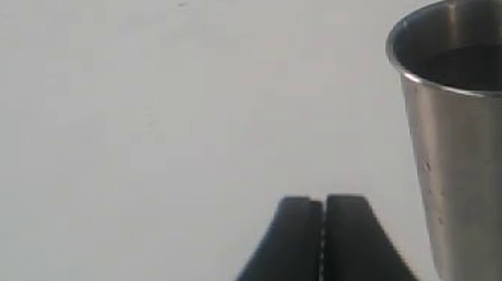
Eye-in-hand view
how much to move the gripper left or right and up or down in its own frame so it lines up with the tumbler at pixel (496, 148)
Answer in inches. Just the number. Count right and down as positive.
[2.8, 2.8]

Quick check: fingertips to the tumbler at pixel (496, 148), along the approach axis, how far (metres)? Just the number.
0.158

